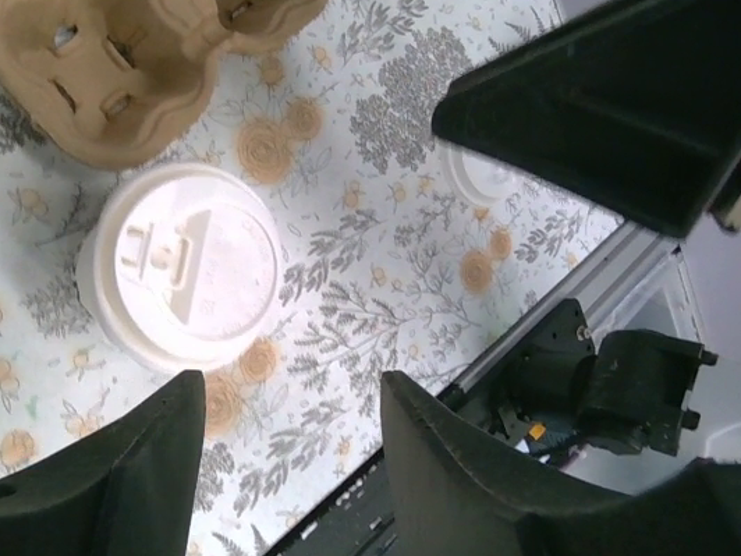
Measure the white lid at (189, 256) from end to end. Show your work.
True span ≈ 8.6 cm
Endpoints: (133, 354), (235, 178)
Span in the image = √((235 - 133)² + (354 - 178)²) = 203 px
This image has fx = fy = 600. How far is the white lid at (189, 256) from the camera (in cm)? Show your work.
Distance from the camera = focal length × true span / span in the image = 600 × 8.6 / 203 = 25.4 cm
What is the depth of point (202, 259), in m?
0.254
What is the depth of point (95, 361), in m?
0.347
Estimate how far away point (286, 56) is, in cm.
41.7
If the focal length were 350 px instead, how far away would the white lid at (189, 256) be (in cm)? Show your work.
Distance from the camera = focal length × true span / span in the image = 350 × 8.6 / 203 = 14.8 cm
